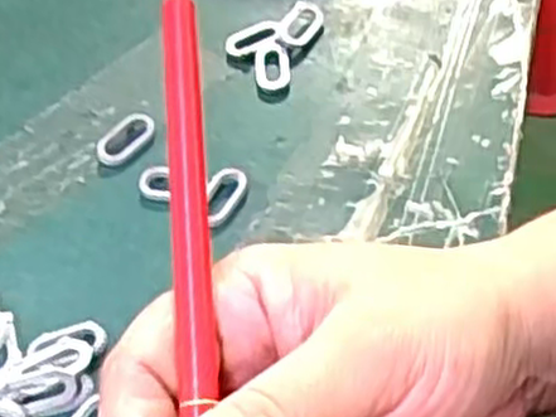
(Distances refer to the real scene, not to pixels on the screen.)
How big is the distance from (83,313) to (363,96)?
0.132 m

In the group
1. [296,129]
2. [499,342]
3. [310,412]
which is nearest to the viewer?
[310,412]

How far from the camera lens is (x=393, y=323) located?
0.203 metres

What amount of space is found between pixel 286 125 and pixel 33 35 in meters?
0.122

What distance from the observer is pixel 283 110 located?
1.173 ft

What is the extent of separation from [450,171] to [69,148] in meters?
0.142

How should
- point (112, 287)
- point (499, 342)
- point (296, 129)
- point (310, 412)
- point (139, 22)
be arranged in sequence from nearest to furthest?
point (310, 412) → point (499, 342) → point (112, 287) → point (296, 129) → point (139, 22)

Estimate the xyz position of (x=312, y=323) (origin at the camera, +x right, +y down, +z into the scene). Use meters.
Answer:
(0.008, 0.027, 0.216)

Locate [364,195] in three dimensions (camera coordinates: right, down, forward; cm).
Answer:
(3.1, -0.4, 32.7)

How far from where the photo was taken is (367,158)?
337 millimetres

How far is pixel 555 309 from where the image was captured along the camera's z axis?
23.2 centimetres

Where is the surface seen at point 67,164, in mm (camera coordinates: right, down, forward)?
(-77, -16, 353)

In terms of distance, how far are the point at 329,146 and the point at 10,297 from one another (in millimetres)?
123

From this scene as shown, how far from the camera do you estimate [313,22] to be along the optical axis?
1.259 ft

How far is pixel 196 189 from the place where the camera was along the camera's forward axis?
0.227m

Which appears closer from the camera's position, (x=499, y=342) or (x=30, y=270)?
(x=499, y=342)

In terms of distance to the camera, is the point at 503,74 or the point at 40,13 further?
the point at 40,13

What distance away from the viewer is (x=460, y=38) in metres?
0.372

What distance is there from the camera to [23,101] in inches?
14.87

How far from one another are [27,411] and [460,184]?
161 mm

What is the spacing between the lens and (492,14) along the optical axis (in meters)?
0.379

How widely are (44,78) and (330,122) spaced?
0.391ft

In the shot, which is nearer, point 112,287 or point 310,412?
point 310,412
